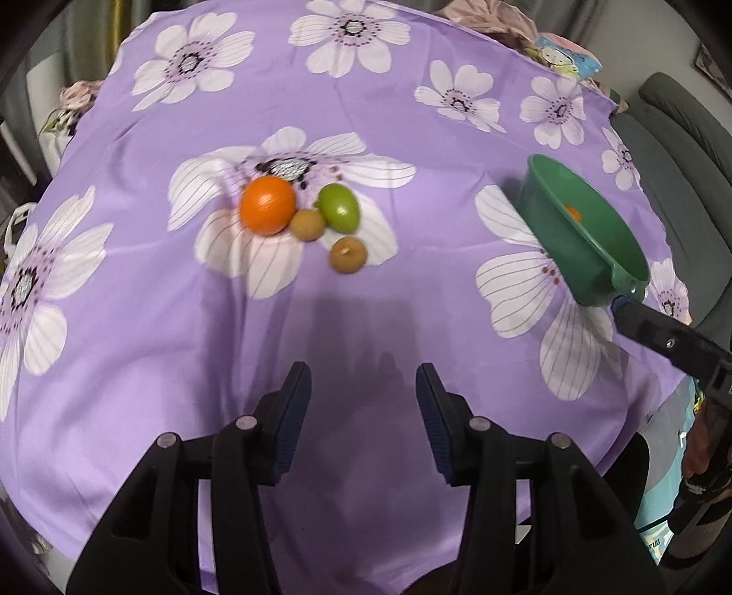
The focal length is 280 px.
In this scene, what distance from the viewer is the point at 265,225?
187 millimetres

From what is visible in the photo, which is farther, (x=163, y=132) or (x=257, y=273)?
(x=163, y=132)

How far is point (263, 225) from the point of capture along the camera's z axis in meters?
0.19

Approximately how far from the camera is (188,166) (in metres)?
0.19

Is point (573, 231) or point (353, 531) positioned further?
point (573, 231)

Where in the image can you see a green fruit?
[339,208]

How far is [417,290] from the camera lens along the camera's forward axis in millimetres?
209

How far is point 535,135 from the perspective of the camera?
0.56 m

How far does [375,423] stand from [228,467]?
0.11 meters

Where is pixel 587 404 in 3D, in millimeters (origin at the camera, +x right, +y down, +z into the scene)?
(175, 84, 159)

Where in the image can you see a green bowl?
(589, 229)

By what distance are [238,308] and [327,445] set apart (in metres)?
0.10

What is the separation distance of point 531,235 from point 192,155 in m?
0.36

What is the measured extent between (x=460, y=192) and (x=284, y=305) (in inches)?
8.11

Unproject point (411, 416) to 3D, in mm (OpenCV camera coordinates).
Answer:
(26, 70, 156)

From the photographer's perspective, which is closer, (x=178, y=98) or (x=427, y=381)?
(x=427, y=381)

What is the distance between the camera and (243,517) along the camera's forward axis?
0.137ft

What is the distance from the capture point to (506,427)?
0.16m

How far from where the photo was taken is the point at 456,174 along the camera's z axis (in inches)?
10.55
